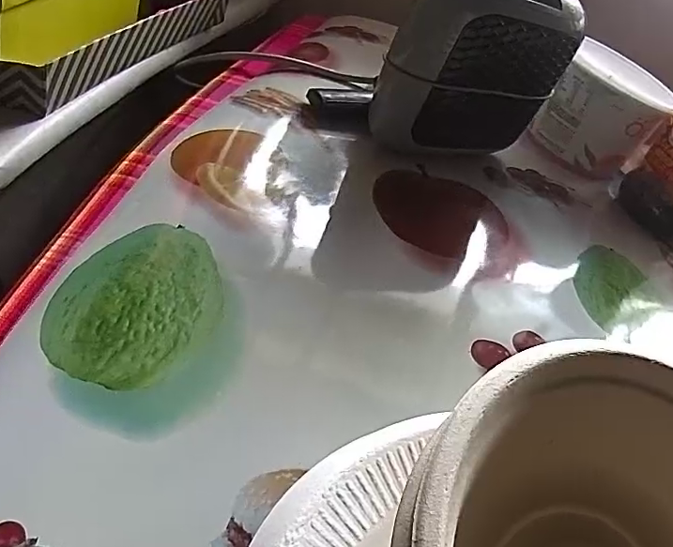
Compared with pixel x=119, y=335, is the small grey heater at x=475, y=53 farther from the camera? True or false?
true

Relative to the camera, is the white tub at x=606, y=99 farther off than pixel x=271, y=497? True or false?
true

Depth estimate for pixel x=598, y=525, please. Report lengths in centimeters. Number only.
15.3

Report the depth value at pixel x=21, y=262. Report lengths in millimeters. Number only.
376

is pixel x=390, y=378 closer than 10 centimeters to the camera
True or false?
false

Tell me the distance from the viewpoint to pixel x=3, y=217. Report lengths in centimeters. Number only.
33.5

